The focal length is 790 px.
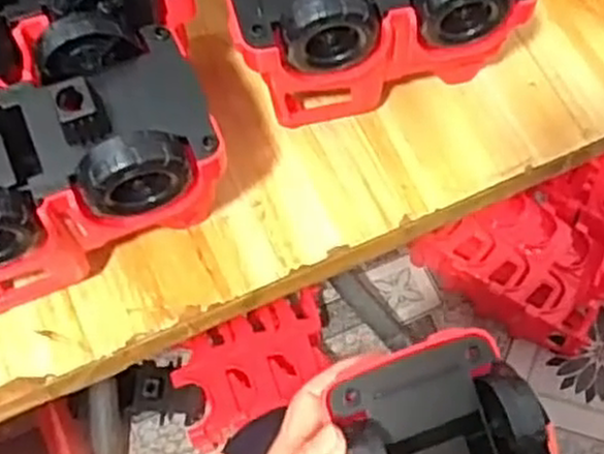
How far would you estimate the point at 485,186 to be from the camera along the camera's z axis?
1.469 feet

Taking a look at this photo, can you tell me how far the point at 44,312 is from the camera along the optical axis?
0.423m

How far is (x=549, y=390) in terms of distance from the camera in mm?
932

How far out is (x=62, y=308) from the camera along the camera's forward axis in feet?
1.393

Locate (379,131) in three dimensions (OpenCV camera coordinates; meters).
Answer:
(0.047, -0.055, 0.469)

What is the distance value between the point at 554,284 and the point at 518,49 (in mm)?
489

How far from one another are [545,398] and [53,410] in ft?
1.834

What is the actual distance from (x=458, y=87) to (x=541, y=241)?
1.760 ft

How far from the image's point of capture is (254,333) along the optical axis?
0.912 m

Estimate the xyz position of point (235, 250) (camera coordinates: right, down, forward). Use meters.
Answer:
(-0.034, 0.014, 0.437)

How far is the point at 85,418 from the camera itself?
0.901 m

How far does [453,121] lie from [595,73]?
0.098 metres

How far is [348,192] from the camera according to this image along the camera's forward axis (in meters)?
0.450

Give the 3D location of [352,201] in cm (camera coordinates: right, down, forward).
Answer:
(3.0, -1.4, 44.8)

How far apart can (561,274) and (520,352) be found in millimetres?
111

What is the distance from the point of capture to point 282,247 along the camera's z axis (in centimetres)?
43.7

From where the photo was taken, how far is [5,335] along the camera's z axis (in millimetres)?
419

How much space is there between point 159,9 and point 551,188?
27.24 inches
